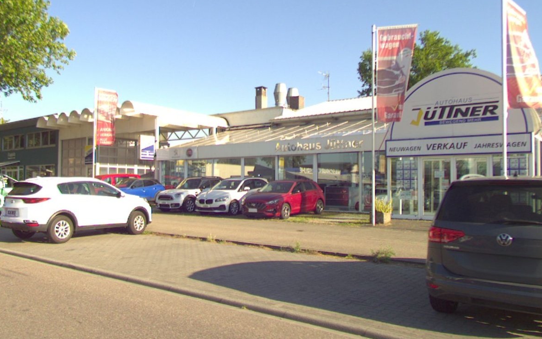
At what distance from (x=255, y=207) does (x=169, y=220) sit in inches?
146

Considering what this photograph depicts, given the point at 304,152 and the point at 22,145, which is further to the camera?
the point at 22,145

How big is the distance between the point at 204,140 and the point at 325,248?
74.8ft

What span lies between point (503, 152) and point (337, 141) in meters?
7.08

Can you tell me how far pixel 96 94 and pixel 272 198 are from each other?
1266 centimetres

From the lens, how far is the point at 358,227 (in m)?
15.8

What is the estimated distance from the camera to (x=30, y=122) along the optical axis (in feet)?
120

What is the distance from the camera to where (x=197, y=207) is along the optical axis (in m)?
19.1

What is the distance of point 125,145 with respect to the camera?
3979 cm

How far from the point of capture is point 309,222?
57.4 feet

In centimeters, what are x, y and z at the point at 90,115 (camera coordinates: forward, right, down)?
(2982, -1224, -353)

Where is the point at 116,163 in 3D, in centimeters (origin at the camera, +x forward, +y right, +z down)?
(3881, -1349, -50)

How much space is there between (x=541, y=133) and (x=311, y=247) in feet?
27.1

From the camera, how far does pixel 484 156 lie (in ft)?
50.2

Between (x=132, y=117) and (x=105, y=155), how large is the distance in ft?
38.6

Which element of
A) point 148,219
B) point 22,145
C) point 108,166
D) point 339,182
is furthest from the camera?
point 22,145

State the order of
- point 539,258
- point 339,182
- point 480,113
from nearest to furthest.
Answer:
point 539,258, point 480,113, point 339,182

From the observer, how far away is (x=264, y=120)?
3170 cm

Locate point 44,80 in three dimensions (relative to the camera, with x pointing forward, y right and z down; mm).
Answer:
(23689, -12327, -4734)

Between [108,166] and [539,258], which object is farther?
[108,166]

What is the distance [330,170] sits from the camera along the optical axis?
28475 mm

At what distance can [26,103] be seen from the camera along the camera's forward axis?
2404 cm

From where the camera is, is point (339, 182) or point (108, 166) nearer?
point (339, 182)
